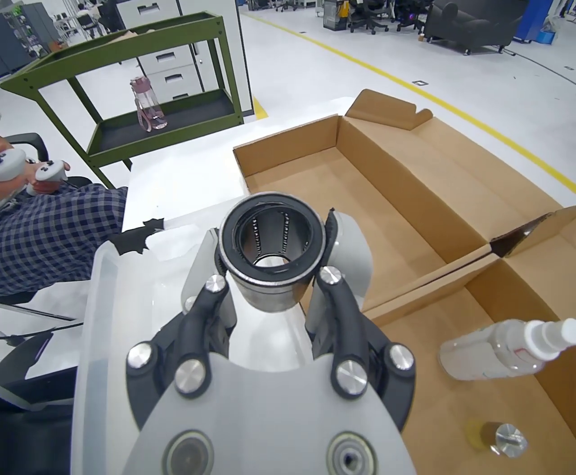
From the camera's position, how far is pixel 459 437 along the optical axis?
180 millimetres

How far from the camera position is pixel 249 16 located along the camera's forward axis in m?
4.56

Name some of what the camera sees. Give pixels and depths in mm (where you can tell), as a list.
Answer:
- checked shirt (48, 229): 416 mm
- steel linear bearing (272, 253)
- green shelf cart (134, 89): 892 mm

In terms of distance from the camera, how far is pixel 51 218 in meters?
0.41

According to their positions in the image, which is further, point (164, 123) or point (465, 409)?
point (164, 123)

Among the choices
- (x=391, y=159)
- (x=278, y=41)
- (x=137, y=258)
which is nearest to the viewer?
(x=137, y=258)

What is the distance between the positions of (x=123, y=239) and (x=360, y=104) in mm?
438

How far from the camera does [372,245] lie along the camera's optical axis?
306 millimetres

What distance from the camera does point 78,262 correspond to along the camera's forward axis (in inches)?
18.79

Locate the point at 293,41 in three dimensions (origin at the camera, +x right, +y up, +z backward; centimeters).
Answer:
(22.3, 295.3, -323.8)

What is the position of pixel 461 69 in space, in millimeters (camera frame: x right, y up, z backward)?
(2043, 1780, -2172)

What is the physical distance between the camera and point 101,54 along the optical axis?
2.045 ft

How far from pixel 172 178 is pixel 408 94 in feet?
7.41

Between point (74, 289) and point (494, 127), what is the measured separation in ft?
9.10

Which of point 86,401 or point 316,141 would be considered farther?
point 316,141

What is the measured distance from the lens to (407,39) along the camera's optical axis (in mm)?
2996

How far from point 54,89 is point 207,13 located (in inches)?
164.04

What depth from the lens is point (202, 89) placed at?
1726mm
